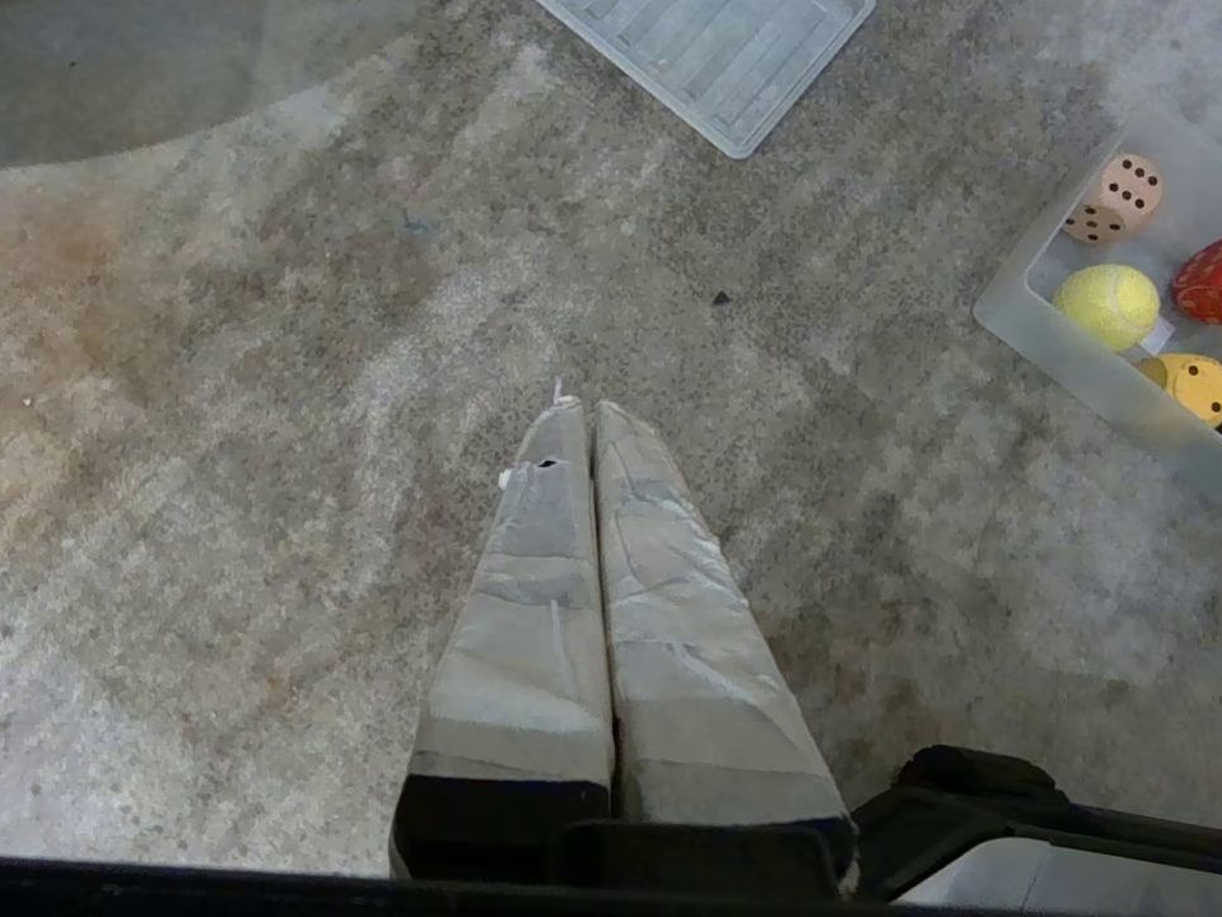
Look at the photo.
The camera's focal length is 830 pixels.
(1) what's the camera-frame offset from the fuzzy yellow-green tennis ball at <1104, 297> to the small rounded beige die at <1115, 208> (left/right, up/down, forward/back)? Give it in centimeters. Count right and up and forward as positive.
Solution: [2.0, 6.9, 1.6]
(2) width of the fuzzy yellow-green tennis ball more than 10 centimetres? Return a boolean.
Solution: false
